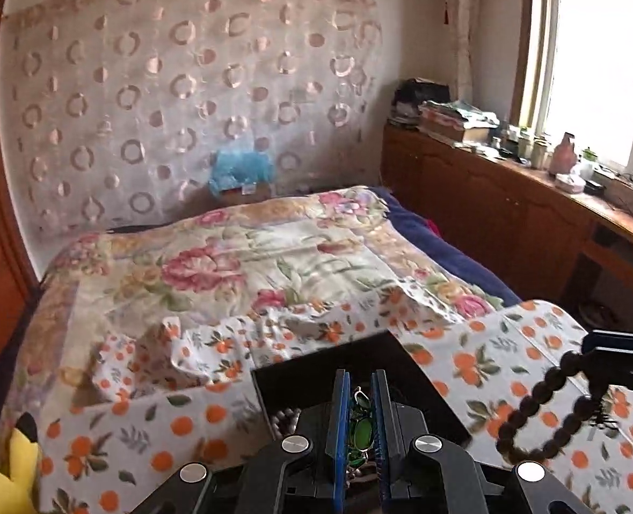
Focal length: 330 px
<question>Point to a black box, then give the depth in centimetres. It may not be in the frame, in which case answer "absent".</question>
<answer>x=442, y=405, 21.4 cm</answer>
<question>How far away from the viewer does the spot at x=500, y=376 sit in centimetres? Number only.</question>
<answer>29.3</answer>
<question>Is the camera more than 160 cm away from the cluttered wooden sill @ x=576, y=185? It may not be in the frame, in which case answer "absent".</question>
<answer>no</answer>
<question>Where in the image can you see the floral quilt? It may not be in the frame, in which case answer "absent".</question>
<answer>x=254, y=255</answer>
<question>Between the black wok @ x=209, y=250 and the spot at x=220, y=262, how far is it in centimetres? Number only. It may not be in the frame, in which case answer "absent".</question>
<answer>absent</answer>
